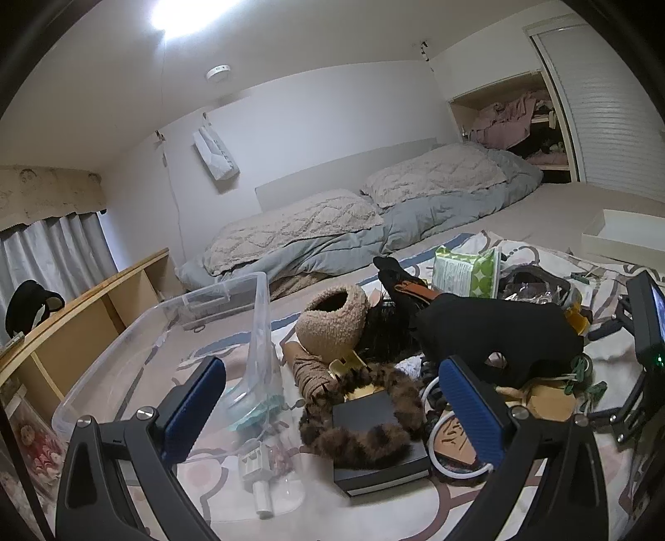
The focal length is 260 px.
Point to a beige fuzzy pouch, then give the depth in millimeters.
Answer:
[332, 320], 413 millimeters

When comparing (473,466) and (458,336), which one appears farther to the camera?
(458,336)

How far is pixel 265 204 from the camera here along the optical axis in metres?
1.240

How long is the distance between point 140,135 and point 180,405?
1.493 metres

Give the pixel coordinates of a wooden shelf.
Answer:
(79, 316)

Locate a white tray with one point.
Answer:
[624,237]

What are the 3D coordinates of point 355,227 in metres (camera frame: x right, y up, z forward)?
(0.092, 0.210, 0.912)

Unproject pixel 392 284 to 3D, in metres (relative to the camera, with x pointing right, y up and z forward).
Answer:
(0.105, 0.000, 0.422)

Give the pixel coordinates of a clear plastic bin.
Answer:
(199,333)

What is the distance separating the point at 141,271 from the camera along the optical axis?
2.805ft

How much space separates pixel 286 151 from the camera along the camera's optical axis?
119.0 cm

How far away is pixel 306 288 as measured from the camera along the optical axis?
879mm

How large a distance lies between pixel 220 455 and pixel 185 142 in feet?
4.507

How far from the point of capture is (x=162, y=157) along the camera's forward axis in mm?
1014

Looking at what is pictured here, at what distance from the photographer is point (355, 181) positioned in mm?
1308

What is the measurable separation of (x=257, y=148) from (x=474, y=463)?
140.7 cm

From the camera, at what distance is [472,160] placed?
983mm

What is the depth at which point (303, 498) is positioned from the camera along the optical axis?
219 millimetres

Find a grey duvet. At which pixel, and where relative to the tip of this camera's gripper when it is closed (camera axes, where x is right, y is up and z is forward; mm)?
[357, 243], offset (96, 181, 757)

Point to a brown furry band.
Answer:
(366,416)

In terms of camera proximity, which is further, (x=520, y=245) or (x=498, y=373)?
(x=520, y=245)

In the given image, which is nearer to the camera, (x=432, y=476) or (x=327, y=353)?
(x=432, y=476)

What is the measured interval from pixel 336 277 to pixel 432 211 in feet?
1.518
